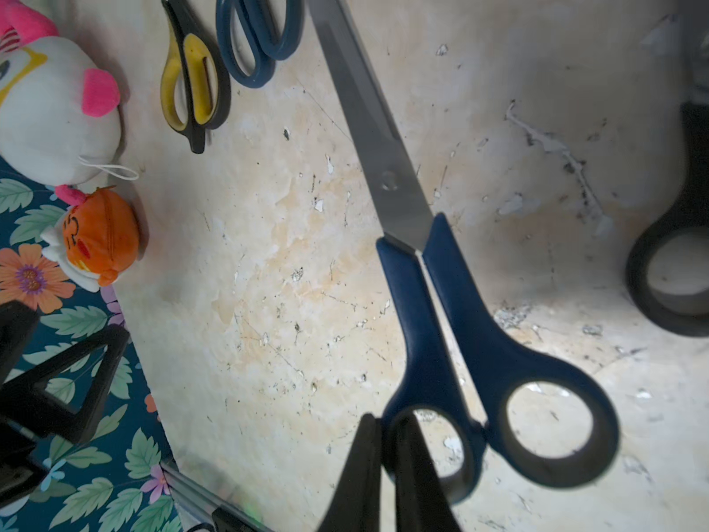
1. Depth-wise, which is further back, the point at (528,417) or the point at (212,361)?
the point at (212,361)
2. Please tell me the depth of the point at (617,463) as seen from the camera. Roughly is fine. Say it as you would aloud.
eleven centimetres
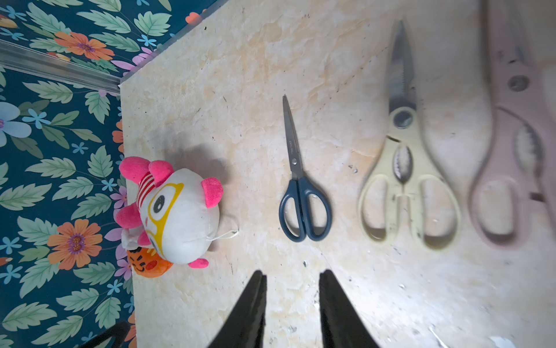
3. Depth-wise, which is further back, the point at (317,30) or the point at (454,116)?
the point at (317,30)
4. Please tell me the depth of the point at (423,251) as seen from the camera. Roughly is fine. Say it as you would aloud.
eighteen centimetres
